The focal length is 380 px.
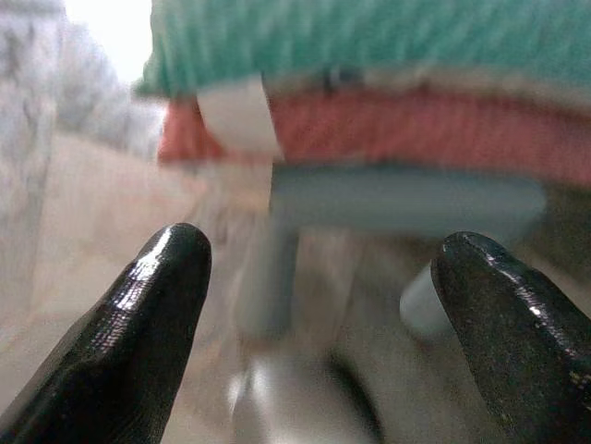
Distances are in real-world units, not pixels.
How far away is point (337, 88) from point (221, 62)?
0.268ft

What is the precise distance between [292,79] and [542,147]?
0.226 metres

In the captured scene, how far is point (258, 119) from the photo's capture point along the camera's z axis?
255 millimetres

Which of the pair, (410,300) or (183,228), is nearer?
(183,228)

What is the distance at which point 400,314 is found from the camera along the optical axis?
613mm

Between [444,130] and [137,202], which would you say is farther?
[137,202]

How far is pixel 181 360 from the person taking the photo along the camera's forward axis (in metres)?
0.082

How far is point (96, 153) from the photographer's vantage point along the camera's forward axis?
0.751 metres

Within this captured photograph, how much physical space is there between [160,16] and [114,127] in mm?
635

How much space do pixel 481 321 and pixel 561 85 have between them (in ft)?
0.896

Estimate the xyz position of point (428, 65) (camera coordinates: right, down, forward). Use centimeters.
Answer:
(8.8, -10.8, 25.5)

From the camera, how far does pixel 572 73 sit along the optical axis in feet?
0.873

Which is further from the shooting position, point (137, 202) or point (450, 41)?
point (137, 202)

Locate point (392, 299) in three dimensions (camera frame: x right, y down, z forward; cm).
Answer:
(15.7, 12.7, 62.8)

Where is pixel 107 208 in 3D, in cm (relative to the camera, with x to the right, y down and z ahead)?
(-34.8, -2.7, 68.0)

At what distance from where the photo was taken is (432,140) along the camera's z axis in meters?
0.309

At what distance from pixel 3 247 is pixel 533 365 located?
0.764m

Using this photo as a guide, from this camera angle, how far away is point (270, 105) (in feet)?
0.850

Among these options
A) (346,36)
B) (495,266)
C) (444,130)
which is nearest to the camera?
(495,266)

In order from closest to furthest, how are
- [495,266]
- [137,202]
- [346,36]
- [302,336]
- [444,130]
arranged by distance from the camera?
[495,266], [346,36], [444,130], [302,336], [137,202]

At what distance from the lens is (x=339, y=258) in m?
0.664

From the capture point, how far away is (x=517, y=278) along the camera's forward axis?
72mm
